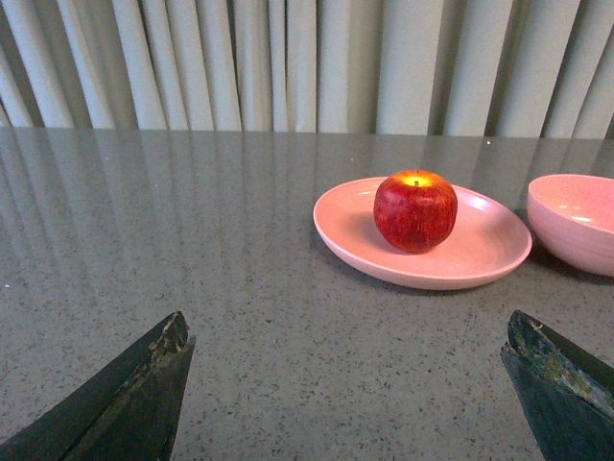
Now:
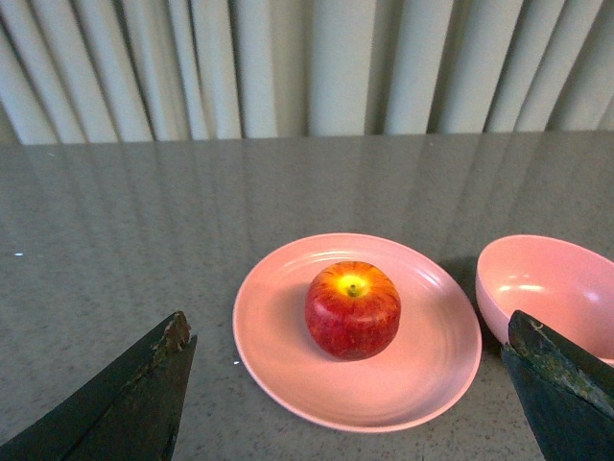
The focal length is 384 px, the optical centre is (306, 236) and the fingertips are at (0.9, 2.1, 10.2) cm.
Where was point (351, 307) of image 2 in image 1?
[415, 190]
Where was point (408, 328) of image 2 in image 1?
[463, 242]
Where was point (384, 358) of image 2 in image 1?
[442, 255]
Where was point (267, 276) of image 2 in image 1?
[340, 199]
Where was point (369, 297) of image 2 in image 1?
[430, 186]
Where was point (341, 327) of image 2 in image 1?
[405, 204]
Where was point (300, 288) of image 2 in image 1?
[368, 213]
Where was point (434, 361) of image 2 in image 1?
[487, 261]
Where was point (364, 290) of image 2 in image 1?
[425, 184]
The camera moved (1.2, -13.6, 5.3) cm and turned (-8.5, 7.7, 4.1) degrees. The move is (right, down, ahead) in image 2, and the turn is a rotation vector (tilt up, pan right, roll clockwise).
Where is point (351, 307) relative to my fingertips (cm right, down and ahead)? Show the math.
Same point in image 1: (415, 190)
Lens distortion: small
Without the rotation = (415, 190) rotated by (8.5, -7.7, -4.1) degrees = (358, 127)
Shift in y = 127 - 307 = -180 px
Pixels from centre = 127 - 236 = -109 px
Depth = (focal length · move down - pixels from centre · move ahead) / shift = (384 · (-13.6) - (-109) · 5.3) / (-180) = (-5222.4 - (-577.7)) / (-180) = -4644.7 / (-180) = 25.8 cm
Right of the camera = (x - centre x) · depth / focal length = (351 - 306) · 25.8 / 384 = 3.0 cm
Down from the camera = (y - centre y) · depth / focal length = (307 - 236) · 25.8 / 384 = 4.8 cm
From the fingertips = (right, down, depth) - fingertips = (3.0, 4.8, 25.8) - (0.9, 2.1, 10.2) = (2.1, 2.7, 15.6) cm
Would the fingertips close on that exact spot? no
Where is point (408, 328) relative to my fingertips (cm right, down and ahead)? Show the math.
Same point in image 1: (463, 242)
Lens distortion: small
Without the rotation = (463, 242) rotated by (8.5, -7.7, -4.1) degrees = (405, 177)
Shift in y = 177 - 328 = -151 px
Pixels from centre = 177 - 236 = -59 px
Depth = (focal length · move down - pixels from centre · move ahead) / shift = (384 · (-13.6) - (-59) · 5.3) / (-151) = (-5222.4 - (-312.7)) / (-151) = -4909.7 / (-151) = 32.5 cm
Right of the camera = (x - centre x) · depth / focal length = (408 - 306) · 32.5 / 384 = 8.6 cm
Down from the camera = (y - centre y) · depth / focal length = (328 - 236) · 32.5 / 384 = 7.8 cm
From the fingertips = (right, down, depth) - fingertips = (8.6, 7.8, 32.5) - (0.9, 2.1, 10.2) = (7.7, 5.7, 22.3) cm
Would the fingertips close on that exact spot? no
